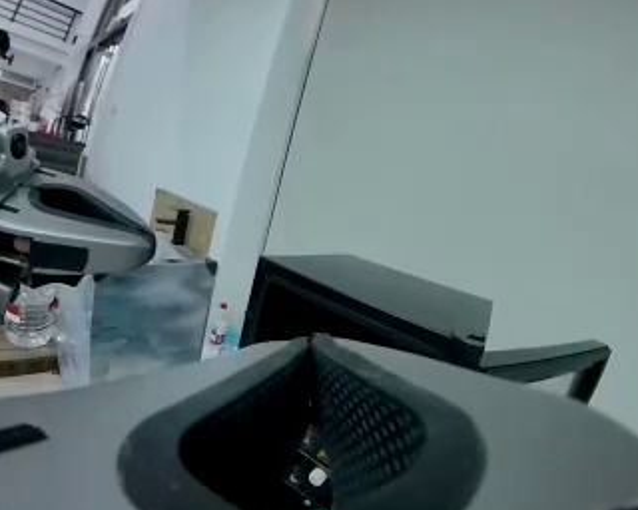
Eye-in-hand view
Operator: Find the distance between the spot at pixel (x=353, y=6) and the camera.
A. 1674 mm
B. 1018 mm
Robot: B
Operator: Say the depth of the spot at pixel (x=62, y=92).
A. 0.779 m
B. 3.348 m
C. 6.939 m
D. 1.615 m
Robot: B
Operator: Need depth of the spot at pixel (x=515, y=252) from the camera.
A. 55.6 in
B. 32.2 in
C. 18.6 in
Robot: B
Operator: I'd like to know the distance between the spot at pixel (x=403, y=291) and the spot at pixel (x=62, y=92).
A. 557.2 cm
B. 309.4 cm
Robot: A
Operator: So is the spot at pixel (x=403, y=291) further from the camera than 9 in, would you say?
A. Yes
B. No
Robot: A
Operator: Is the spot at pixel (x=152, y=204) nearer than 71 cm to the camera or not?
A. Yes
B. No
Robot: B
